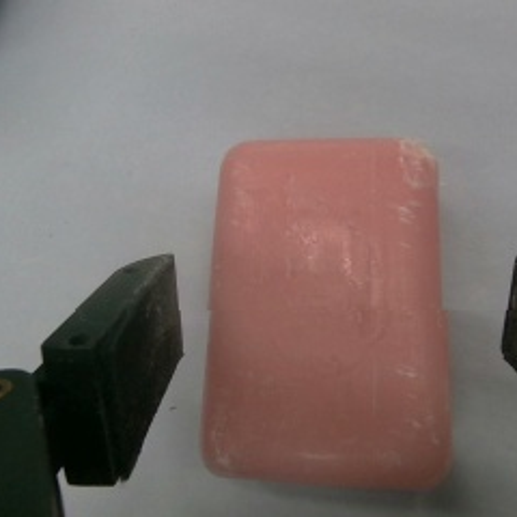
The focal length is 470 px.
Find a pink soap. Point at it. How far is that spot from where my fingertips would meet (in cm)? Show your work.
Where the fingertips would meet: pixel (341, 294), depth ≈ 11.2 cm
Pink soap: pixel (326, 384), depth ≈ 9.4 cm
Forward = object depth - fingertip depth = 9.4 - 11.2 = -1.8 cm
Right of the fingertips ≈ -0.5 cm
Down from the fingertips ≈ 1.7 cm
Straight-line distance = √(forward² + right² + down²) = √((-1.8)² + (-0.5)² + 1.7²) = 2.5 cm
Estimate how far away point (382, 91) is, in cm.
14.3
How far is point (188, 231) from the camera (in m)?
0.139
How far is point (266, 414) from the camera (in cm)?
9.4
